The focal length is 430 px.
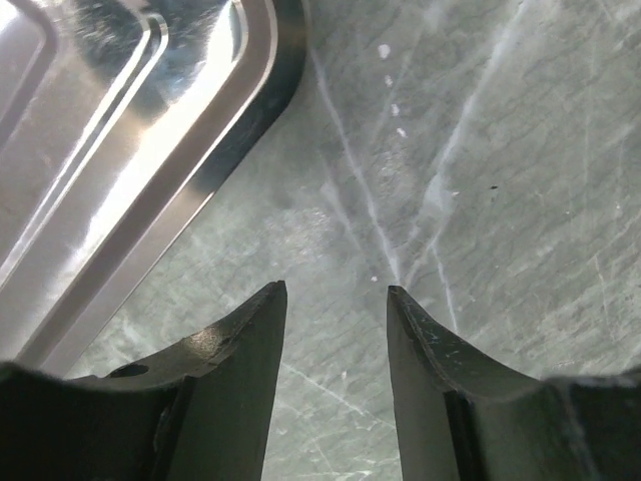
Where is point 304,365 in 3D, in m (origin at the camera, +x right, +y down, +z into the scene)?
(-0.007, 0.064, 0.222)

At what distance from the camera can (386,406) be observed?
0.241 m

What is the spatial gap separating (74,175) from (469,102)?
0.486 ft

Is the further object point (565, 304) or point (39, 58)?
point (565, 304)

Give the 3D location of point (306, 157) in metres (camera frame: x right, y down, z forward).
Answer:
(-0.005, -0.031, 0.166)

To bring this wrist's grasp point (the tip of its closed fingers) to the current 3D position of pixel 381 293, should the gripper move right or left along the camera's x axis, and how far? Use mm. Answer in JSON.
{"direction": "right", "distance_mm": 23}

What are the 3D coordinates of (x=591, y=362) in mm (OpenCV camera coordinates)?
(153, 69, 230)

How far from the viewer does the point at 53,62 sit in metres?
0.146

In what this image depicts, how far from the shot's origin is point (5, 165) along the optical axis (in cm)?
16.3

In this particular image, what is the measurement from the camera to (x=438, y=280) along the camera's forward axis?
7.75 inches

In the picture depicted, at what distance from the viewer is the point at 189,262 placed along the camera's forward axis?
18.8cm

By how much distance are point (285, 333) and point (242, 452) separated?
0.380ft

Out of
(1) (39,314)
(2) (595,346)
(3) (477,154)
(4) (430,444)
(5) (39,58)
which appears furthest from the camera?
(2) (595,346)

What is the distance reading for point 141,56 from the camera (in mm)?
145

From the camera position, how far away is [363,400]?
0.780 feet

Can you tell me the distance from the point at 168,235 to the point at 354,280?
80mm

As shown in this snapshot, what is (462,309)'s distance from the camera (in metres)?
0.206

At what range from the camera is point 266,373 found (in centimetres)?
11.8

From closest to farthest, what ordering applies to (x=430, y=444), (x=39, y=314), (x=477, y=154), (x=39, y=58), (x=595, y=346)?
(x=430, y=444) < (x=39, y=58) < (x=477, y=154) < (x=39, y=314) < (x=595, y=346)

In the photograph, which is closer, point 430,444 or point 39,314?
point 430,444

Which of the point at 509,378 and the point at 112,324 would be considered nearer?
the point at 509,378

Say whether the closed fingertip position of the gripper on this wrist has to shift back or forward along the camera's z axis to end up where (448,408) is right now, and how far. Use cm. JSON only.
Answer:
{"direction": "back", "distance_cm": 9.7}

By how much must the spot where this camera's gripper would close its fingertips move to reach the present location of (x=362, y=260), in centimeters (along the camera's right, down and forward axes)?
(1.3, -1.0, 4.1)

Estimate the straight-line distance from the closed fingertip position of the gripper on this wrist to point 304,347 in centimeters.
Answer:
7.6

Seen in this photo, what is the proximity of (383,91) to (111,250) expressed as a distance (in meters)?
0.125

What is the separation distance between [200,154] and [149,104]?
0.076ft

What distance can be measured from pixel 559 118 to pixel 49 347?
240mm
